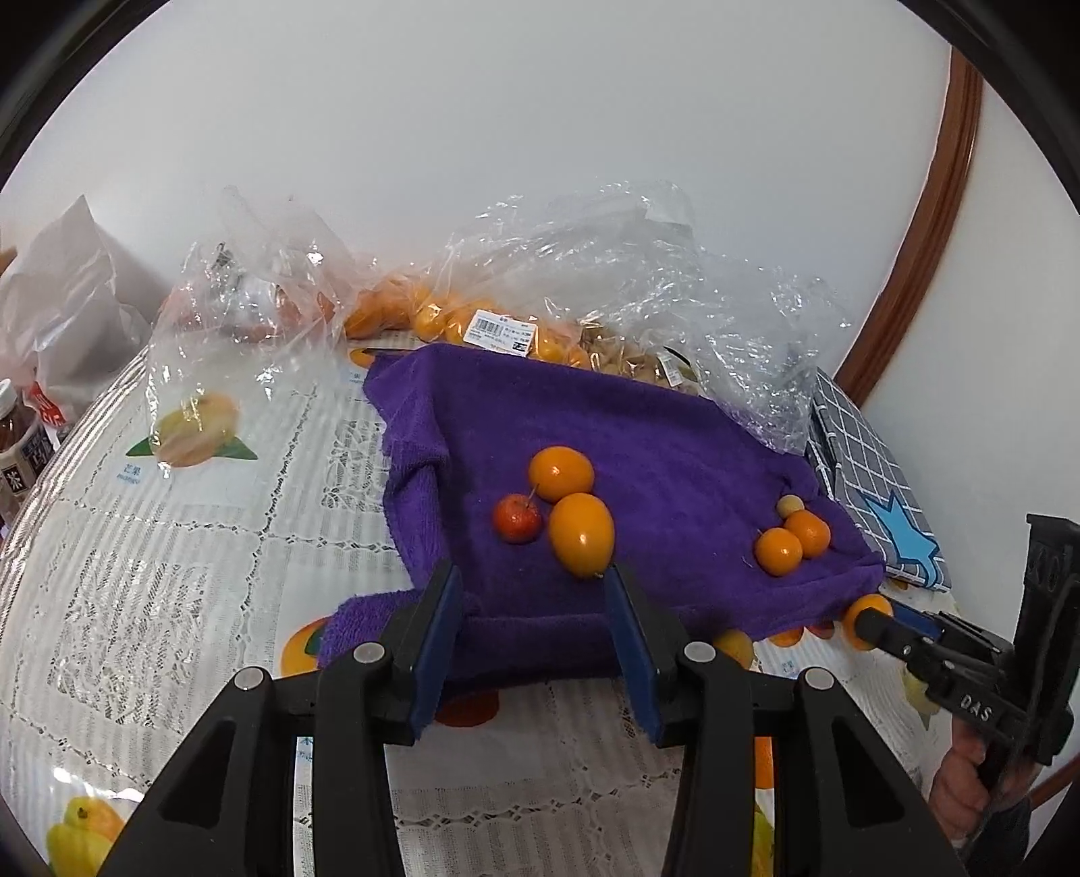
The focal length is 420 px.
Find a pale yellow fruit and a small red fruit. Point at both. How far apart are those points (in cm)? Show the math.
Pale yellow fruit: pixel (790, 504), depth ≈ 29.2 cm
Small red fruit: pixel (517, 518), depth ≈ 19.3 cm
Difference across the image ≈ 21.5 cm
Depth difference = 29.2 − 19.3 = 9.9 cm
Total distance = √(difference across the image² + depth difference²) = √(21.5² + 9.9²) = 23.7 cm
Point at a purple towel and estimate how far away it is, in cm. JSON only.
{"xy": [608, 439], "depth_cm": 30.9}
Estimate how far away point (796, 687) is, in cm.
6.5
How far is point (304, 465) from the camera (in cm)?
19.8
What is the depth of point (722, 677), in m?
0.069
